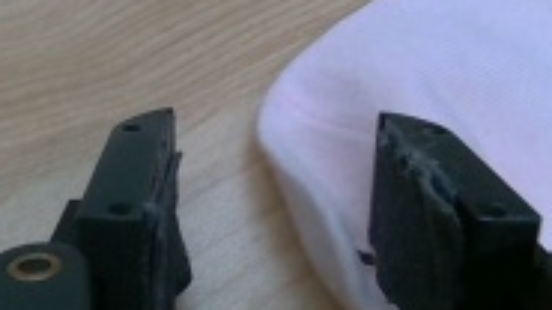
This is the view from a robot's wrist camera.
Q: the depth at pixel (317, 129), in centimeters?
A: 11.5
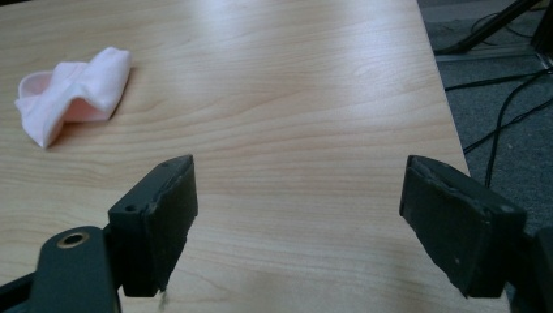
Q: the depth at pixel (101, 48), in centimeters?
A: 32.8
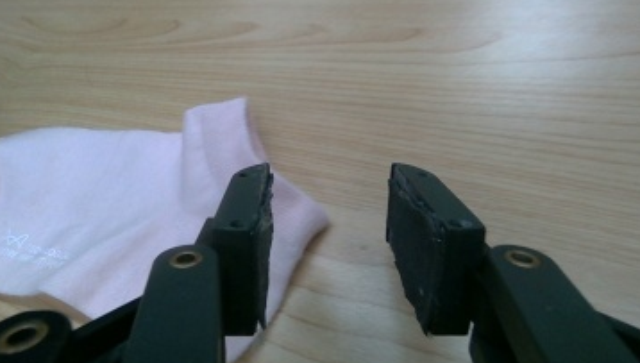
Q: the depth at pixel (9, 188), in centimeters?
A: 17.2
